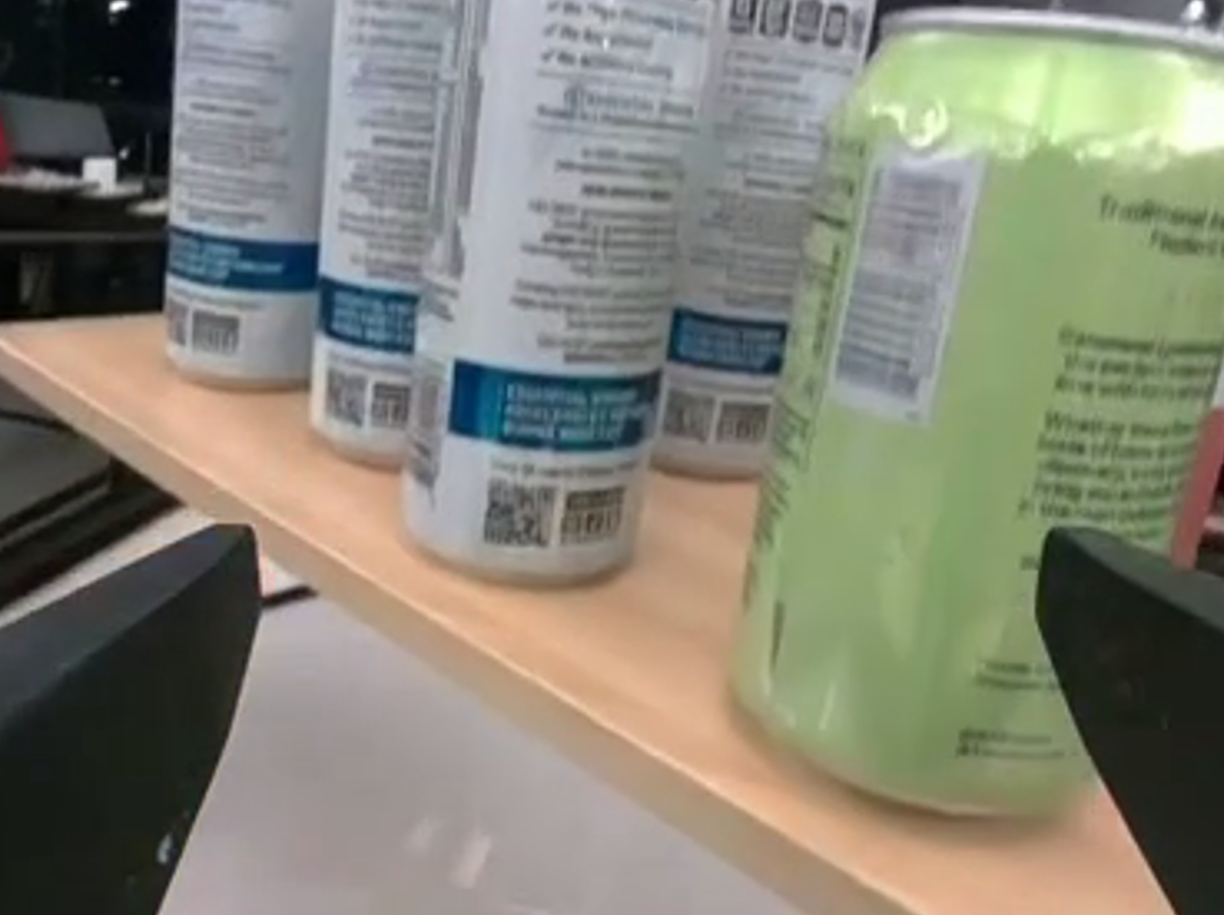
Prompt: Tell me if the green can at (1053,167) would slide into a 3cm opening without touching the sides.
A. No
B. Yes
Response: A. No

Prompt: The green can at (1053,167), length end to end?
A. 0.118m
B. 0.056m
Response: A. 0.118m

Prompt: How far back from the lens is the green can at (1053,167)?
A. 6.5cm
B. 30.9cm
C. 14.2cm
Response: C. 14.2cm

